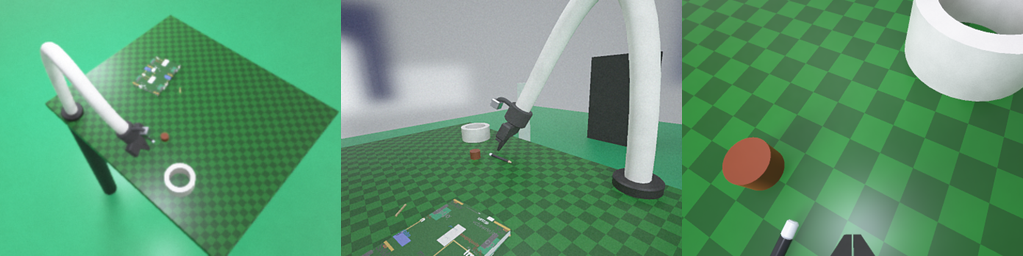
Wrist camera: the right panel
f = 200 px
### Can you tell if the cylinder at 753,164 is more than 7 centimetres away from the camera? Return JSON.
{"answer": true}

### Guess how far point 982,85 is from the lens. (Unit: centimeters) Return JSON.
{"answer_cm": 13.5}

### Please report the distance between the lens and point 784,157. (Unit: centimeters) Return JSON.
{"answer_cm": 14.5}

### What's farther from the viewpoint: point 951,173 or point 768,136? Return JSON.
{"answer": "point 768,136"}

